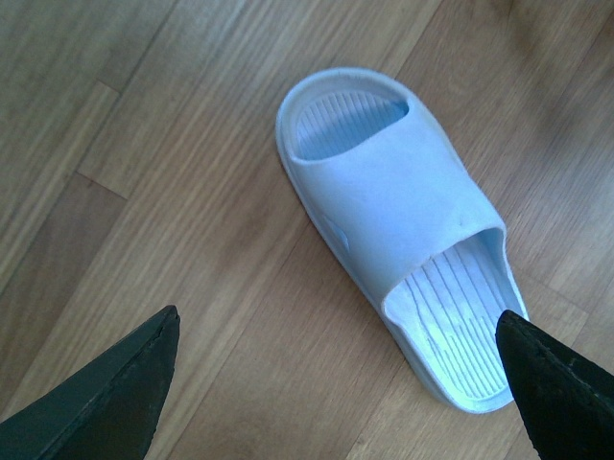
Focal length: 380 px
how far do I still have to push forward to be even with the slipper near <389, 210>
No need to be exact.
0.10 m
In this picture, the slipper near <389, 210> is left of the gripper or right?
right
